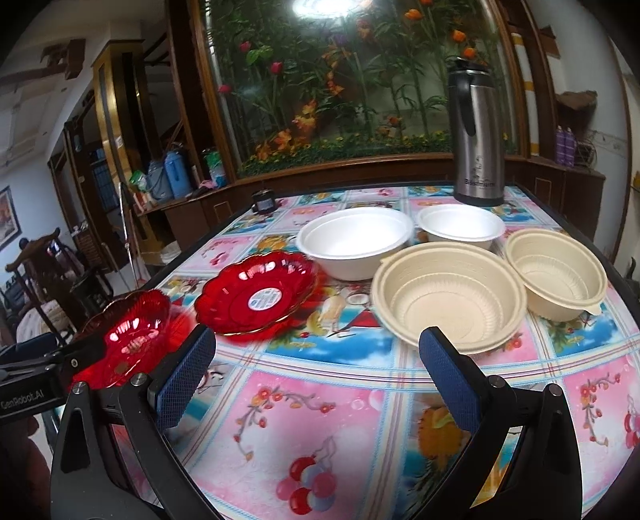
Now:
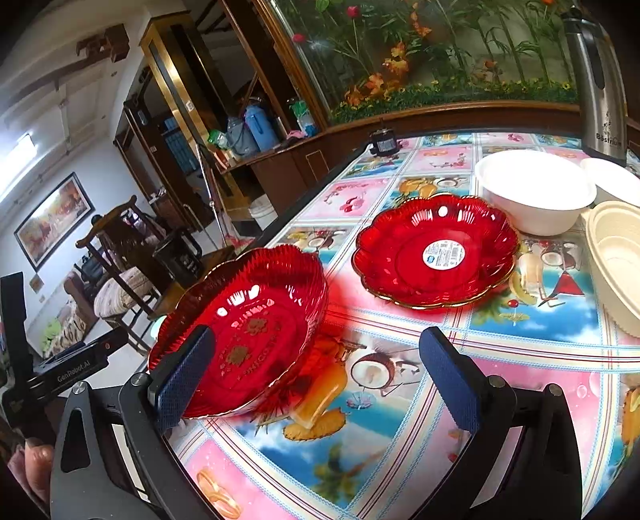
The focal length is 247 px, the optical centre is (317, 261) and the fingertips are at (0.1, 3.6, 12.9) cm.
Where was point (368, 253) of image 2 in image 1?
[208, 298]
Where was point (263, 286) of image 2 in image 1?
[142, 319]
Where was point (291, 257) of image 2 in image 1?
[159, 299]
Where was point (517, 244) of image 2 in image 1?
[313, 289]
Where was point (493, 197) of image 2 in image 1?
[308, 253]
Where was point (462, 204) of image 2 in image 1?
[286, 259]
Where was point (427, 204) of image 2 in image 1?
[261, 260]
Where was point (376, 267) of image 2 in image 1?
[212, 307]
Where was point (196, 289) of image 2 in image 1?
[96, 319]
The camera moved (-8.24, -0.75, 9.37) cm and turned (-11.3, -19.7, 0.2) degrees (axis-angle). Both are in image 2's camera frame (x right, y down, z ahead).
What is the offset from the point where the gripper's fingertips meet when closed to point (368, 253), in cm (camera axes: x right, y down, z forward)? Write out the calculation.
Same point in image 1: (208, 298)
Lens distortion: too large to triangulate
Estimated depth ≈ 24.3 cm
Right of the camera = (x − centre x) × depth / focal length = (368 − 317) × 24.3 / 247 = 5.0 cm
Down from the camera = (y − centre y) × depth / focal length = (253 − 261) × 24.3 / 247 = -0.8 cm
Offset = (right, down, depth) − fingertips = (5.0, -0.8, 24.3) − (0.1, 3.6, 12.9) = (4.9, -4.4, 11.4) cm
Between the fingers? no
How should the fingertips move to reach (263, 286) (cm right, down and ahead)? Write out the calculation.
Same point in image 1: (142, 319)
Lens distortion: too large to triangulate
Estimated depth ≈ 28.4 cm
Right of the camera = (x − centre x) × depth / focal length = (263 − 317) × 28.4 / 247 = -6.2 cm
Down from the camera = (y − centre y) × depth / focal length = (286 − 261) × 28.4 / 247 = 2.9 cm
Offset = (right, down, depth) − fingertips = (-6.2, 2.9, 28.4) − (0.1, 3.6, 12.9) = (-6.3, -0.7, 15.5) cm
Between the fingers? no
